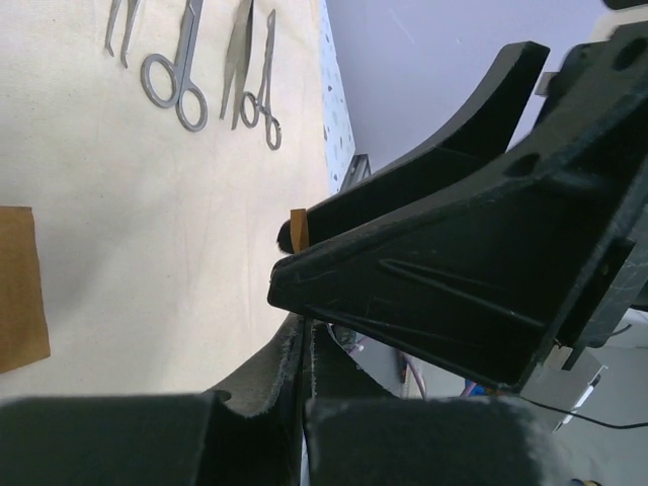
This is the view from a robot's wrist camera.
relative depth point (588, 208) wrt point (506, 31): -16.9 inches
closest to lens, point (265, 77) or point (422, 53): point (265, 77)
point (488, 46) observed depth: 21.5 inches
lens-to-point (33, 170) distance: 5.9 inches
